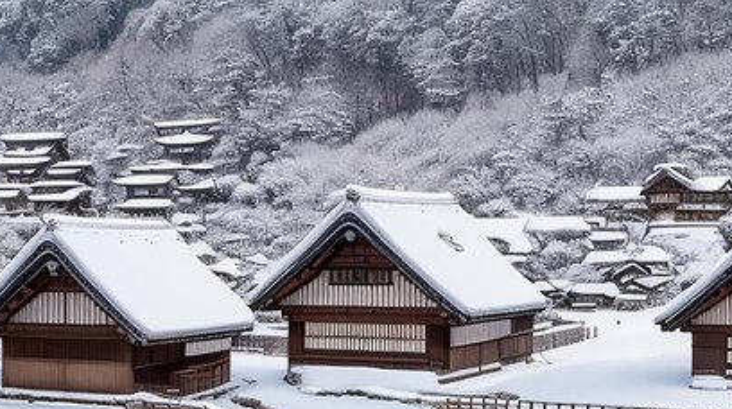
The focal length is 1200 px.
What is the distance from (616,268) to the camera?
7392 cm

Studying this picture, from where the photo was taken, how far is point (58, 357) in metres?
35.0

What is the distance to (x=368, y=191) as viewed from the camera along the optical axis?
1548 inches

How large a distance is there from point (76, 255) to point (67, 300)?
5.72ft

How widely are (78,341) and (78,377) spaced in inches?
40.9

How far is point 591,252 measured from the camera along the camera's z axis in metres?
78.6

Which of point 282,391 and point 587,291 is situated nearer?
point 282,391

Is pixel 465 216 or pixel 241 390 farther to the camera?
pixel 465 216

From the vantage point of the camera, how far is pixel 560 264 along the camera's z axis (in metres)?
79.7

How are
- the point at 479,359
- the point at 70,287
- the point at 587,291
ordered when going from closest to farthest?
the point at 70,287 < the point at 479,359 < the point at 587,291

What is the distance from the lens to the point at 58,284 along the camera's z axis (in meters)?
34.5

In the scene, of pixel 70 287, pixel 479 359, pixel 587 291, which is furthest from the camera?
pixel 587 291

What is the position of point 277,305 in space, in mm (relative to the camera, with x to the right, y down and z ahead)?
(-2949, 3366, 39757)

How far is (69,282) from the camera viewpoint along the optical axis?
1354 inches

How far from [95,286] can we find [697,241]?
174 feet

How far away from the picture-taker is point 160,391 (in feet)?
114

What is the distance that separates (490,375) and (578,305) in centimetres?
3021

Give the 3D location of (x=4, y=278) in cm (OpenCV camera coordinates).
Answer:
(-1039, 214, 3424)

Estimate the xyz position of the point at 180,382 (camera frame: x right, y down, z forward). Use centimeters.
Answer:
(-543, 522, 3491)

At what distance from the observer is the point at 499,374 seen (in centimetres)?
4165

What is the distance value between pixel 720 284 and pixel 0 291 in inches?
848

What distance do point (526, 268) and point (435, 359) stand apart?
41192 millimetres

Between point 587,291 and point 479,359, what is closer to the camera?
point 479,359
